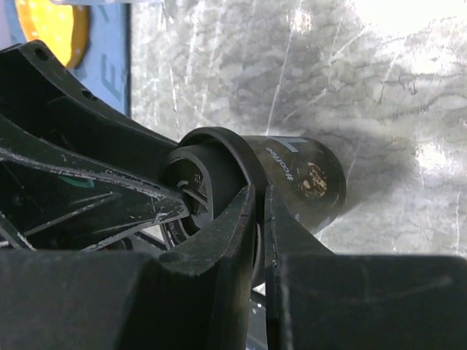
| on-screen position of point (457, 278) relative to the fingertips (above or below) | below |
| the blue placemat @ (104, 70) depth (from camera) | 42.1 cm |
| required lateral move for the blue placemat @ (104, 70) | left |
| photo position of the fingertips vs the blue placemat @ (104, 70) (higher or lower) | lower |
